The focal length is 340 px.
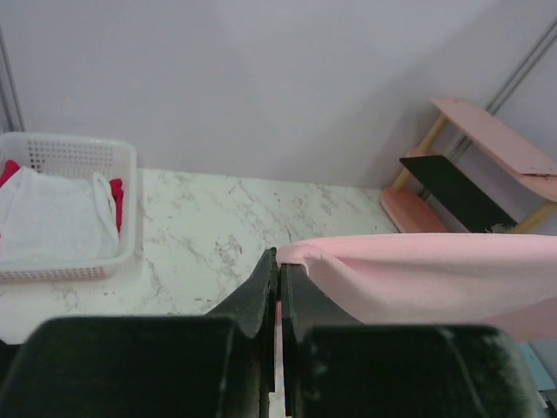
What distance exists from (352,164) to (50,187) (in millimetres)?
783

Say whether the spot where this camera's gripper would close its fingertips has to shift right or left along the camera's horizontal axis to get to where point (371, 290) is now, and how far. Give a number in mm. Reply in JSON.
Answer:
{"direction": "right", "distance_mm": 43}

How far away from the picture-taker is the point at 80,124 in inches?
30.26

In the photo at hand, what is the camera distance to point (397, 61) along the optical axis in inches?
32.63

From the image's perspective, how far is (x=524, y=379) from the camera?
0.03 metres

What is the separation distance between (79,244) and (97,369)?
2.332ft

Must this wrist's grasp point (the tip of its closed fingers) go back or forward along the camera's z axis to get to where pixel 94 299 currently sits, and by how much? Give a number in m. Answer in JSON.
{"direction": "forward", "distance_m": 0.473}

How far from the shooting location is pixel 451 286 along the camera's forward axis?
167mm

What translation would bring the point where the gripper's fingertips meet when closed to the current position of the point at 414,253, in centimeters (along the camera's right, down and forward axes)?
(6.2, 0.1, 0.7)

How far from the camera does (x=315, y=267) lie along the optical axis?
0.483 feet

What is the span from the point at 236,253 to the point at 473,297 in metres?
0.66

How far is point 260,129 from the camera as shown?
88.8 cm

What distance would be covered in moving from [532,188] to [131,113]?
88.7 centimetres

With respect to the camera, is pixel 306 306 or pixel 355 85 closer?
pixel 306 306

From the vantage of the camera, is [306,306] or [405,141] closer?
[306,306]

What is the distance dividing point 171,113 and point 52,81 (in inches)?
9.43

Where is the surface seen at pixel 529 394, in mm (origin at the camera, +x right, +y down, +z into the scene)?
(22, 16, 30)

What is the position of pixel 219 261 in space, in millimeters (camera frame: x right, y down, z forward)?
(-143, 115, 766)

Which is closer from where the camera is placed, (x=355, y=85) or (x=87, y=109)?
(x=87, y=109)

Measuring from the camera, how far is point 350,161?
1044 millimetres

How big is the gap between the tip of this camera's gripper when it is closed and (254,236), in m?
0.70

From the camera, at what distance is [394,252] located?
0.15 m

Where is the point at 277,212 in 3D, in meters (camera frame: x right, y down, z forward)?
(-0.017, 0.006, 0.932)

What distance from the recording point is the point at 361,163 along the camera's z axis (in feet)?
3.47

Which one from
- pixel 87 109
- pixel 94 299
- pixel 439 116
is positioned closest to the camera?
pixel 94 299

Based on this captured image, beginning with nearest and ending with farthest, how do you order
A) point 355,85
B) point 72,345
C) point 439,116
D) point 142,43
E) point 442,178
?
point 72,345, point 142,43, point 355,85, point 442,178, point 439,116

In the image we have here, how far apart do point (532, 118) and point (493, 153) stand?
0.951ft
